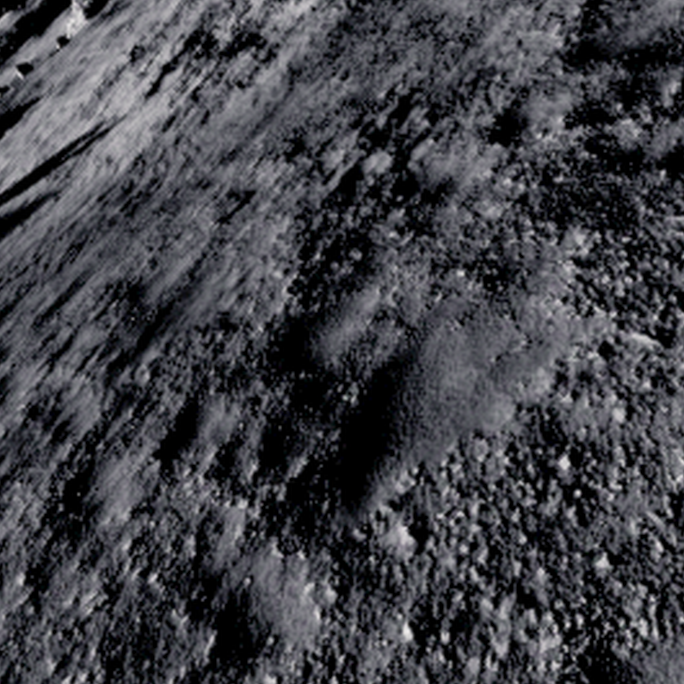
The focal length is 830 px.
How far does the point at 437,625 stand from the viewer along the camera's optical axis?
12.9 feet

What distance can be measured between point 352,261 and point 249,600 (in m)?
3.52

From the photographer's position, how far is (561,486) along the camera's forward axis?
419cm

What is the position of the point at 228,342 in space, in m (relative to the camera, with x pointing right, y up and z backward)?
(-1.07, 0.03, -7.50)

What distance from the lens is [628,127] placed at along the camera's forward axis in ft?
21.7

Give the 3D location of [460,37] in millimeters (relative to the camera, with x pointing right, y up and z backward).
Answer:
(1506, 4041, -10852)

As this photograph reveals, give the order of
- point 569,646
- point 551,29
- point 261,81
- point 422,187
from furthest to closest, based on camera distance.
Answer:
1. point 261,81
2. point 551,29
3. point 422,187
4. point 569,646

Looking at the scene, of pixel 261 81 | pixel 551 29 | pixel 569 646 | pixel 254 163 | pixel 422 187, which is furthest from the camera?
pixel 261 81

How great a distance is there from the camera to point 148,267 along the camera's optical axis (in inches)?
428

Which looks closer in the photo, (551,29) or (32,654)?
(32,654)

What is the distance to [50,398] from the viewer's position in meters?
8.86

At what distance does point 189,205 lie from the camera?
12.3m

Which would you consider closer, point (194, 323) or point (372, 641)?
point (372, 641)

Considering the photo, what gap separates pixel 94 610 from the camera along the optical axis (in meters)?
5.33

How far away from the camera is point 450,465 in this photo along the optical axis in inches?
185

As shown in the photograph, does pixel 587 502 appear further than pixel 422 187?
No

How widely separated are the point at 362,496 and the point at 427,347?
1.28 meters

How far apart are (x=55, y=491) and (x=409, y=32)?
9006mm

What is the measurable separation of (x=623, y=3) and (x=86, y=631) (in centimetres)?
763

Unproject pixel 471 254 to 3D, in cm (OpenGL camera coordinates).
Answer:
(92, 69, -639)

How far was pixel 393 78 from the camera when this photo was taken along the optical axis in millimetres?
11204

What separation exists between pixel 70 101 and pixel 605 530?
4116 cm

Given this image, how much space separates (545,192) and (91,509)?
4.26 meters
